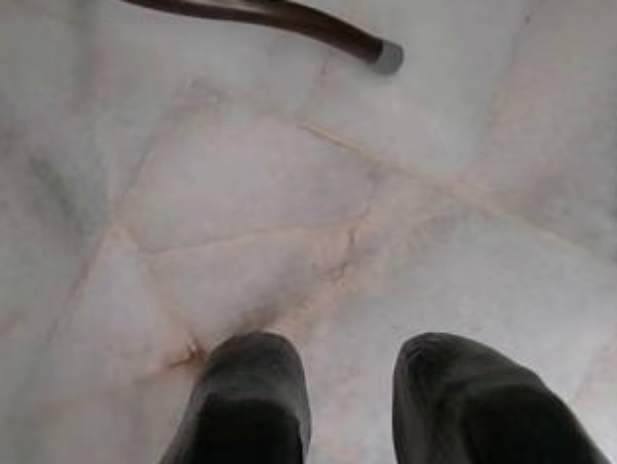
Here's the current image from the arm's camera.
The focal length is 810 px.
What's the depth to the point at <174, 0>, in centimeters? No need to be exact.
Around 60 centimeters.

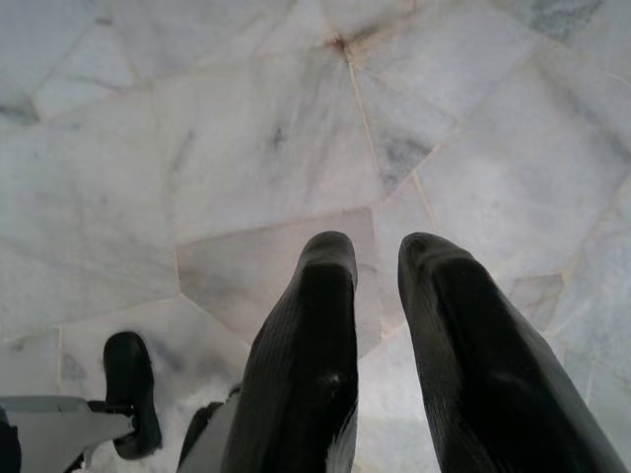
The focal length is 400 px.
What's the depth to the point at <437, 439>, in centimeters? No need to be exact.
Around 8 centimeters.

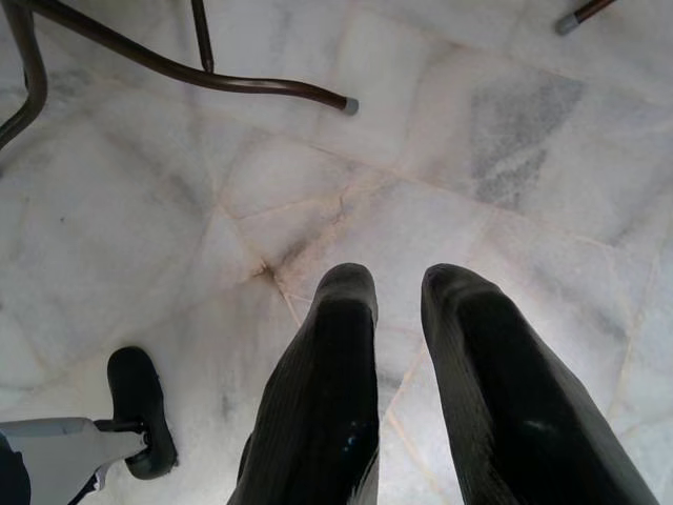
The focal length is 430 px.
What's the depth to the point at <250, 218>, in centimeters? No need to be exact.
Around 70 centimeters.

